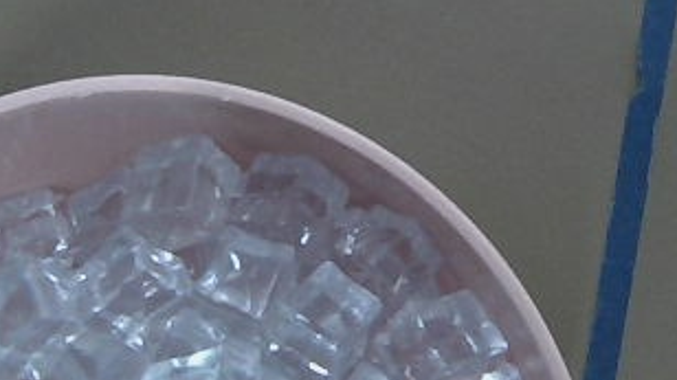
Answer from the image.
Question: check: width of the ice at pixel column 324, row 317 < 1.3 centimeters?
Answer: No.

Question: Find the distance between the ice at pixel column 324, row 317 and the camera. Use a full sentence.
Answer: The range from the camera to the ice at pixel column 324, row 317 is 10.5 inches.

